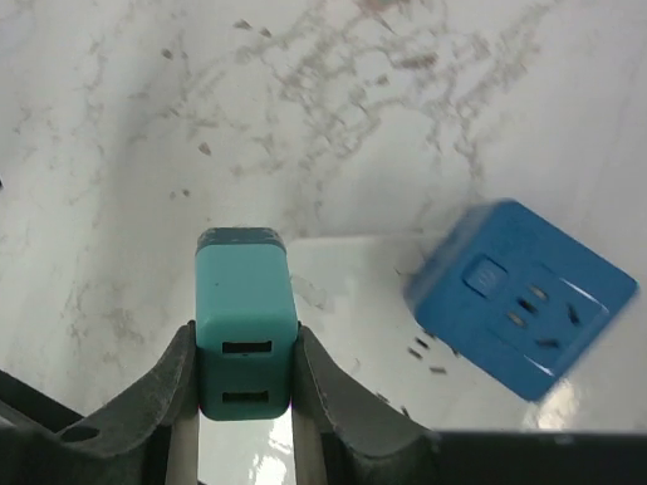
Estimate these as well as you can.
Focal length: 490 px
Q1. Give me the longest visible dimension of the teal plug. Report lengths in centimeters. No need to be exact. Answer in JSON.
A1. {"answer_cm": 6}

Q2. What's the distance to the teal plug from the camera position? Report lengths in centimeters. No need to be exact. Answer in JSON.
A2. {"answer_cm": 12}

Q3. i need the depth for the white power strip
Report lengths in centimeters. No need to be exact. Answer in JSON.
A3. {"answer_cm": 26}

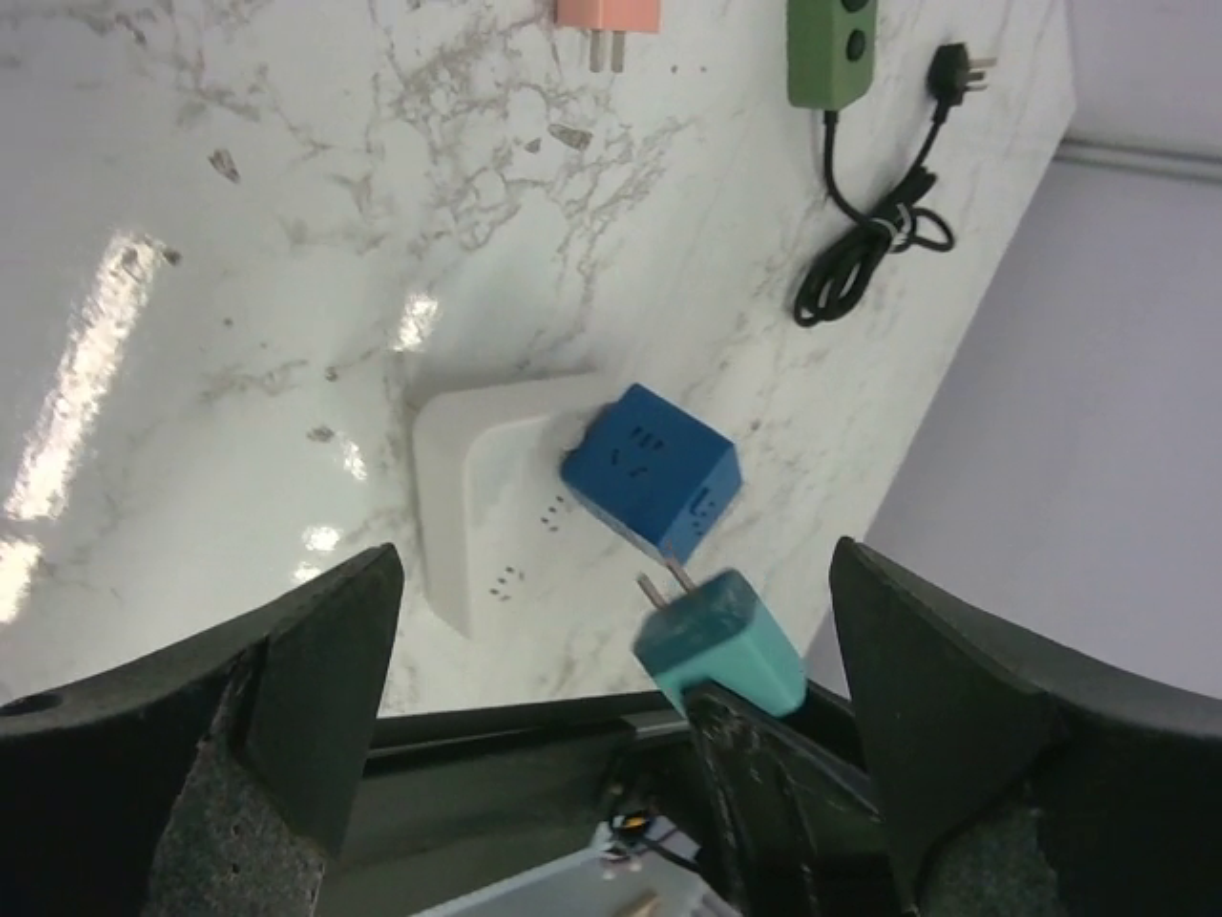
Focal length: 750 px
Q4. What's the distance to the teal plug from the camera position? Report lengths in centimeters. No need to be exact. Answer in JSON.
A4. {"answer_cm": 24}

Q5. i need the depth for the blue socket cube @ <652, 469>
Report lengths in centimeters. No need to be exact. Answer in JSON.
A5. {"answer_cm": 34}

